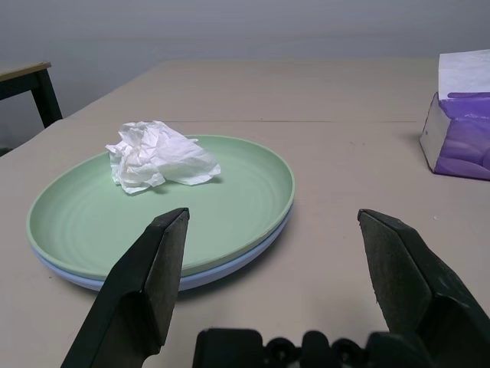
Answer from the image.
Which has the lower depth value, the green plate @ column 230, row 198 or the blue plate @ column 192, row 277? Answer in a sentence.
Out of the green plate @ column 230, row 198 and the blue plate @ column 192, row 277, closest to the camera is the blue plate.

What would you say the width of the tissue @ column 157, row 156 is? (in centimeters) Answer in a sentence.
Width-wise, the tissue @ column 157, row 156 comes in at 5.3 centimeters.

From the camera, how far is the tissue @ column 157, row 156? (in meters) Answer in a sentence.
From the lens, the tissue @ column 157, row 156 is about 0.248 meters away.

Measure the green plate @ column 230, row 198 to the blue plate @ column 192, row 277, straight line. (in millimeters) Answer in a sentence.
The blue plate @ column 192, row 277 lies at a distance from the green plate @ column 230, row 198 of about 91 millimeters.

